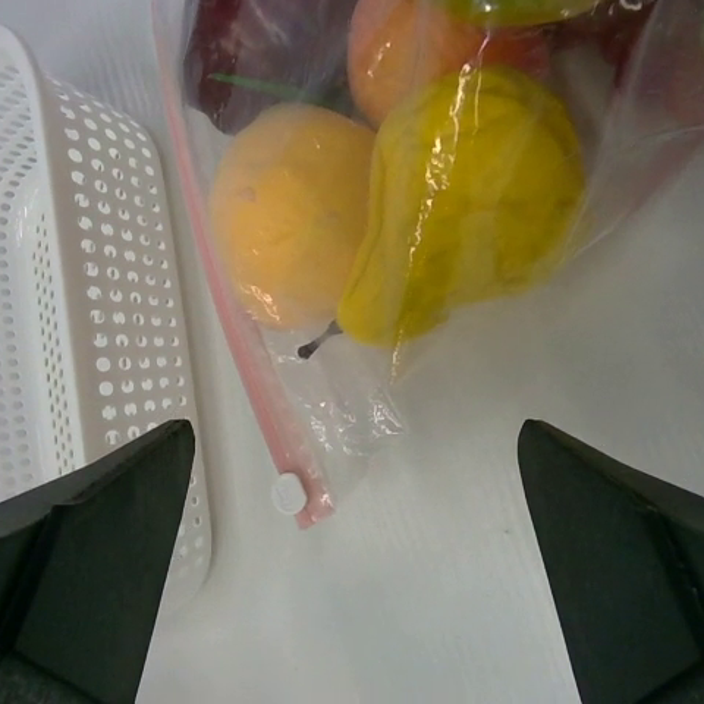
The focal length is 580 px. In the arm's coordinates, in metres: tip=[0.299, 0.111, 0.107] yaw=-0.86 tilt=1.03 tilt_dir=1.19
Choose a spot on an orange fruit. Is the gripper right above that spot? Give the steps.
Orange fruit: at (288, 204)
Going straight down, the gripper lands at: (508, 405)
Error right in the image ≈ -0.038 m
Error up in the image ≈ 0.069 m
Image right, in the arm's axes = (cos(yaw), sin(yaw)) = (cos(-0.86), sin(-0.86)) = (0.652, -0.758)
Image up, in the arm's axes = (-sin(yaw), cos(yaw)) = (0.758, 0.652)
Move = error right · image right + error up · image up = -0.038 · (0.652, -0.758) + 0.069 · (0.758, 0.652) = (0.028, 0.074) m
New position = tip + move = (0.299, 0.111) + (0.028, 0.074) = (0.327, 0.185) m
Length of the move = √(0.028² + 0.074²) = 0.079 m
Lined up (within 0.02 m)? 0.079 ≥ 0.02, so no
